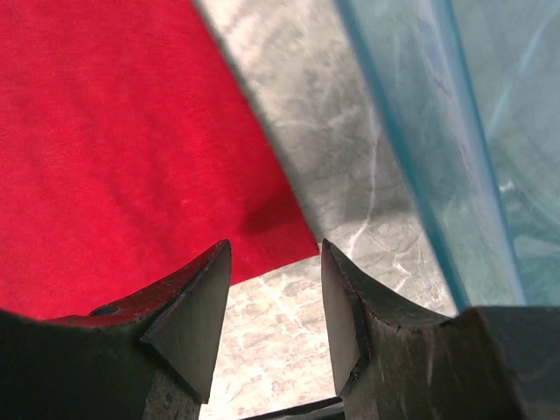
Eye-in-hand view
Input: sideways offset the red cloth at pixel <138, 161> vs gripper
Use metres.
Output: 0.061 left
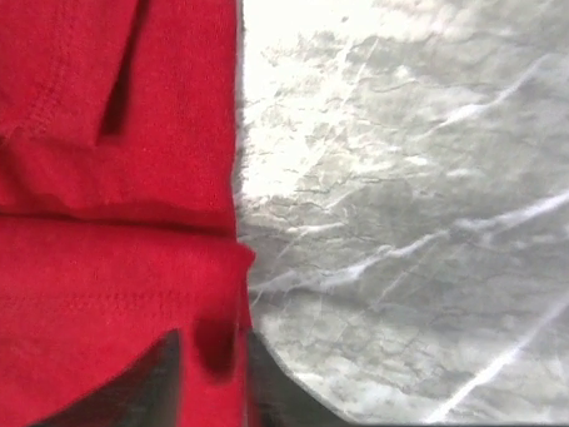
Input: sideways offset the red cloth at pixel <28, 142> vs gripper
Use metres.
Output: 0.063 left
